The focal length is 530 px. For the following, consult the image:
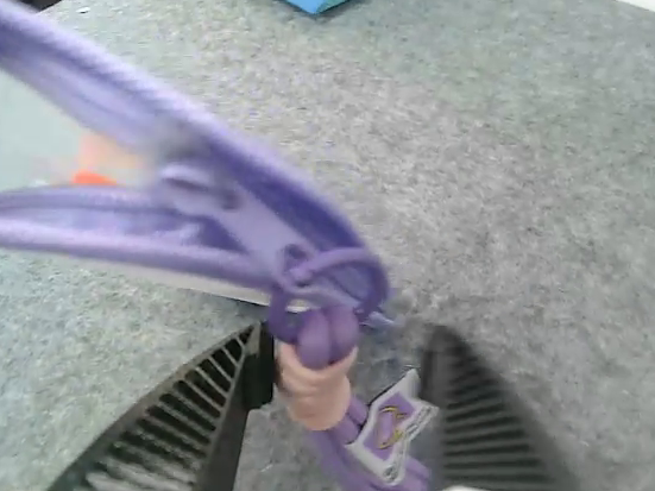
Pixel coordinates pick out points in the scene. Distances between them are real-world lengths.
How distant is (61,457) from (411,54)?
33.4 cm

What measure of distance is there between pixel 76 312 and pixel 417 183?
0.205m

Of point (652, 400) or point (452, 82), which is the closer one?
point (652, 400)

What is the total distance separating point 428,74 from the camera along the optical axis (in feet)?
1.235

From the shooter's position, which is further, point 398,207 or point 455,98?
point 455,98

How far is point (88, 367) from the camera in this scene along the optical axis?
268mm

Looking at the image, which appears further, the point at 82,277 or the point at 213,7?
the point at 213,7

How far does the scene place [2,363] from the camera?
275 millimetres

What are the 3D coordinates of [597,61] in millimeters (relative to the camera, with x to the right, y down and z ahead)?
(180, -123, 363)

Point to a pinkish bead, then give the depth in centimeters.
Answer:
(313,378), 12.1 centimeters

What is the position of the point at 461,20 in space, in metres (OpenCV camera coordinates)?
(0.102, -0.170, 0.411)

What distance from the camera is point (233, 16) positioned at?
456mm

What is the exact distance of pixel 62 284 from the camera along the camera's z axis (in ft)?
0.990

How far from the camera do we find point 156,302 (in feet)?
0.940

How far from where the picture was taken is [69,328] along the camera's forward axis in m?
0.283

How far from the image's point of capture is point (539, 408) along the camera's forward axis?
0.230 meters

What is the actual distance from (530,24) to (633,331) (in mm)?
251

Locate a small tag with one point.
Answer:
(389, 421)

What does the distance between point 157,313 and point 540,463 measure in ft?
0.766
